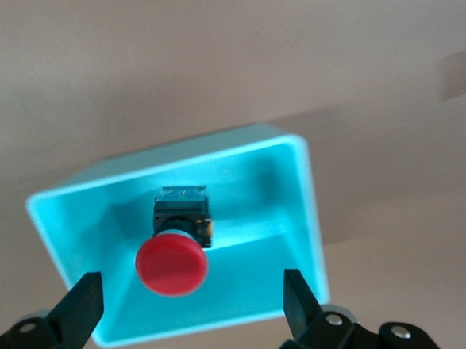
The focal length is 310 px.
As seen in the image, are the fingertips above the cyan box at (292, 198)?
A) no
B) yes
A
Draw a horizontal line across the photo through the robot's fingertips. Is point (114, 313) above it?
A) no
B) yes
A
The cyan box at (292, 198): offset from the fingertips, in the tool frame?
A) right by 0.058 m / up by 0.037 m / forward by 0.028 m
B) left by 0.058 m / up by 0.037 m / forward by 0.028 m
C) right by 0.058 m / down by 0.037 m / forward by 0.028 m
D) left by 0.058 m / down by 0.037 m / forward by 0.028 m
A
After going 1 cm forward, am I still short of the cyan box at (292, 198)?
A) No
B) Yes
B
